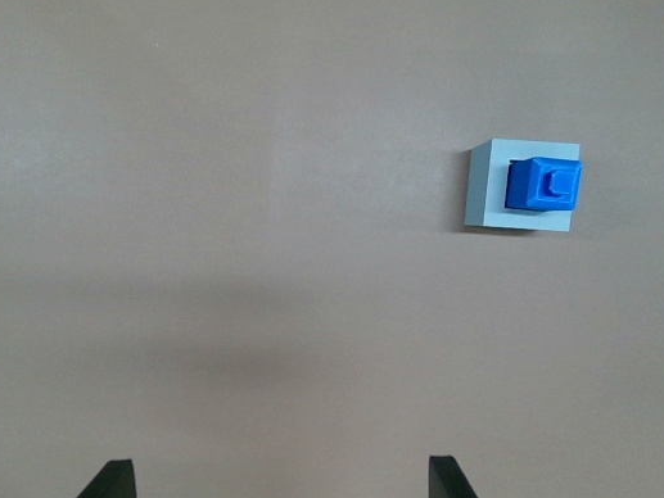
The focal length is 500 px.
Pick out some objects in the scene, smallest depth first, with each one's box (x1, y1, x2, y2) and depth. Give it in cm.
blue plastic block: [506, 157, 582, 210]; 46.8 cm
light blue box: [465, 139, 581, 231]; 52.0 cm

